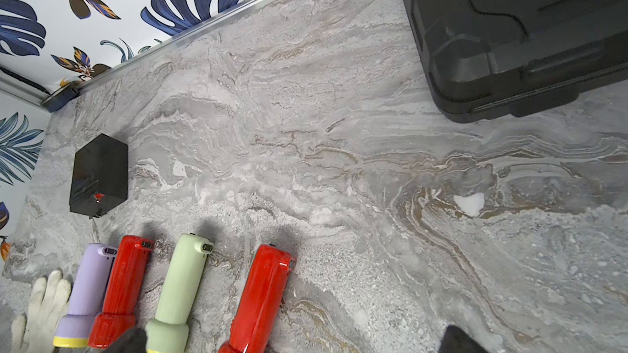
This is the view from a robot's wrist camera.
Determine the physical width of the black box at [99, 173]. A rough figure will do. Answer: 8 cm
